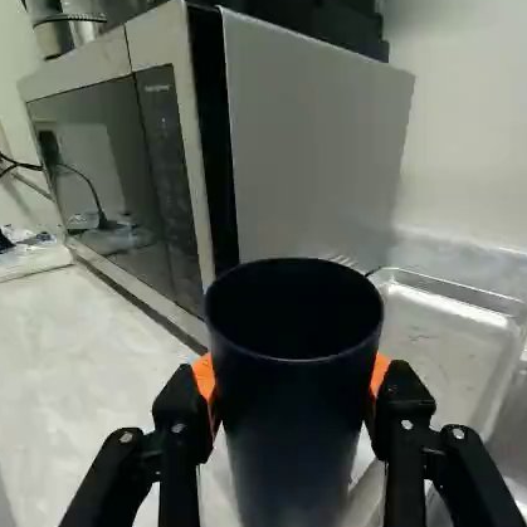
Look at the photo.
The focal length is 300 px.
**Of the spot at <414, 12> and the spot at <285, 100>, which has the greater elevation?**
It's the spot at <414, 12>.

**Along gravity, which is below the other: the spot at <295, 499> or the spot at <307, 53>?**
It's the spot at <295, 499>.

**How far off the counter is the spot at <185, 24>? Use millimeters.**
It's 302 millimetres up.

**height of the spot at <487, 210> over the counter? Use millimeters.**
Its height is 122 millimetres.

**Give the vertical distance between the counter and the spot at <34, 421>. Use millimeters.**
It's 0 millimetres up.

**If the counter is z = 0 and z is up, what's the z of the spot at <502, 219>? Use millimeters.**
It's 112 millimetres up.

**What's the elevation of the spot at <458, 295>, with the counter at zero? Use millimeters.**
Its height is 0 millimetres.

